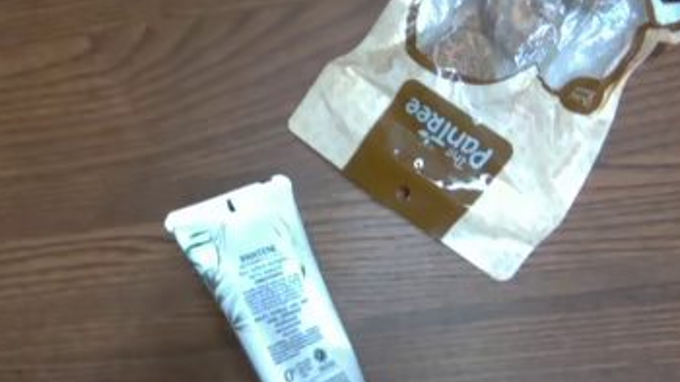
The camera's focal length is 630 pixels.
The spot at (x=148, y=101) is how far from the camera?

0.381 metres

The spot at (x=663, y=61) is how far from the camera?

0.390 metres

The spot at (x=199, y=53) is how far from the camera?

0.386 metres

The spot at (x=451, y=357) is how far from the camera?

0.363 metres

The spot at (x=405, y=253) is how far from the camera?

0.371 metres

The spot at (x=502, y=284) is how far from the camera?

0.369 metres

